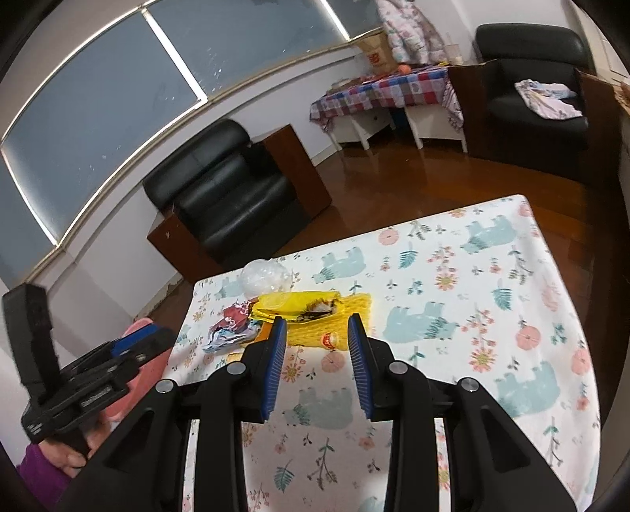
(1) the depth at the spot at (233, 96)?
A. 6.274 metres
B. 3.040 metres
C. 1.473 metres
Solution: C. 1.473 metres
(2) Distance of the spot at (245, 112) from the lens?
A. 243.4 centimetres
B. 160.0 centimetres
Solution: B. 160.0 centimetres
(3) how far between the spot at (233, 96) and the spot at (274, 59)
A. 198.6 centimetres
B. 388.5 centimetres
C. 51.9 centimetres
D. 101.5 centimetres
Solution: C. 51.9 centimetres
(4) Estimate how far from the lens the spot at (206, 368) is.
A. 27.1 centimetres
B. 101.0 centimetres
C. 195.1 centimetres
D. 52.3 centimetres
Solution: A. 27.1 centimetres
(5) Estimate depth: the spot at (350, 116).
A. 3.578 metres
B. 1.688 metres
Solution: B. 1.688 metres
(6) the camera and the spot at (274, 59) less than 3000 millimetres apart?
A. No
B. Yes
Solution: B. Yes
